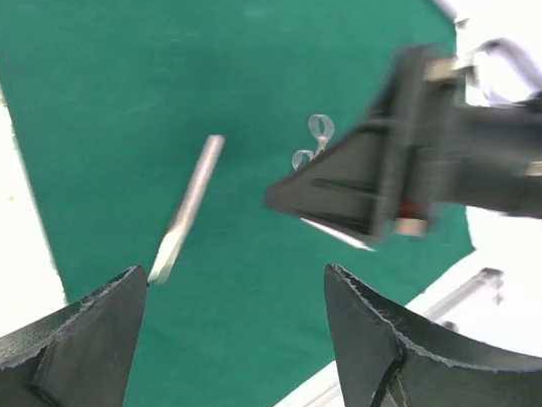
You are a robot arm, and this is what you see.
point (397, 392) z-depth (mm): 78
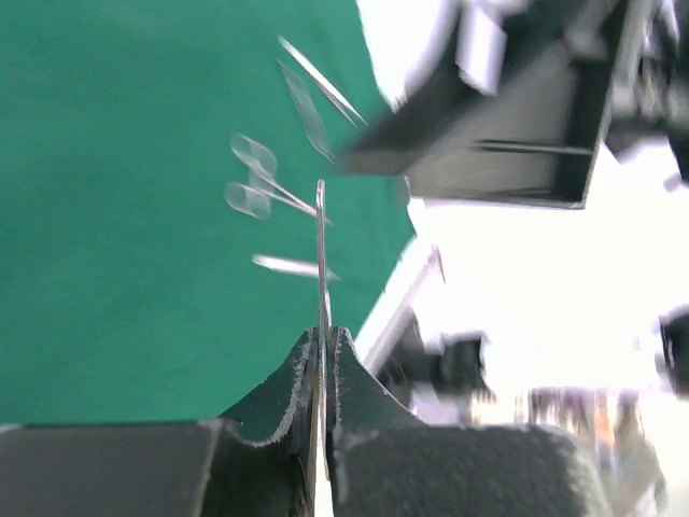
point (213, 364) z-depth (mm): 328
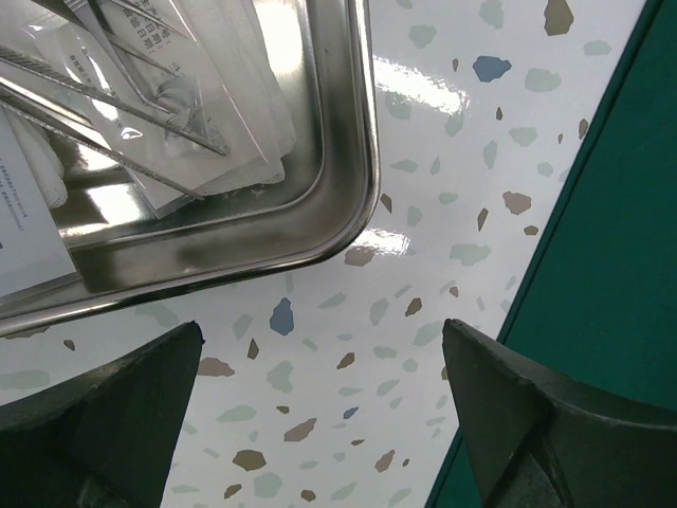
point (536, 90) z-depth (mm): 197
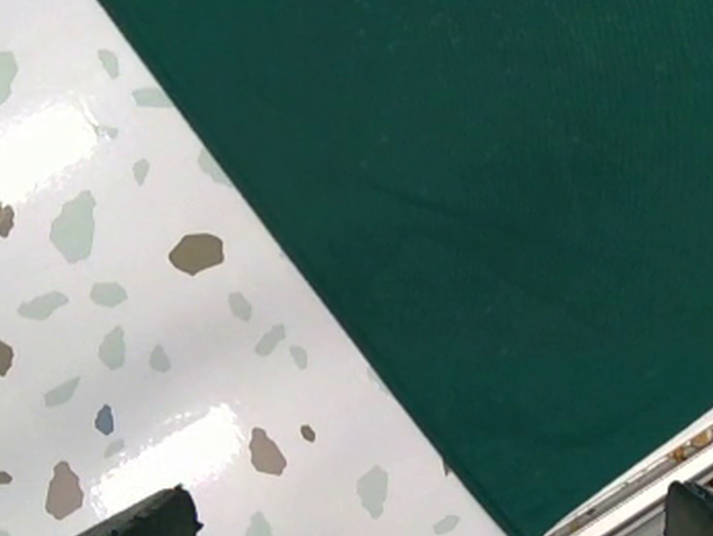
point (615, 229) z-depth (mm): 312
